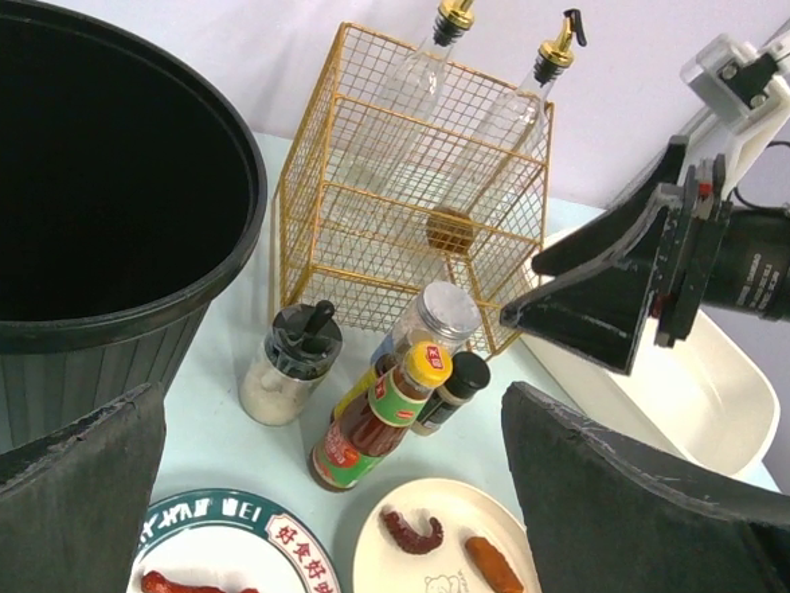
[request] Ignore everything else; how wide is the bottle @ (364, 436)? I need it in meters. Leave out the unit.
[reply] 0.046
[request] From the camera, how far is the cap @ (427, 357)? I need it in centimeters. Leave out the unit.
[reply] 40.3
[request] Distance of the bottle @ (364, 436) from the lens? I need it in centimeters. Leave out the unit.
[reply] 45.7
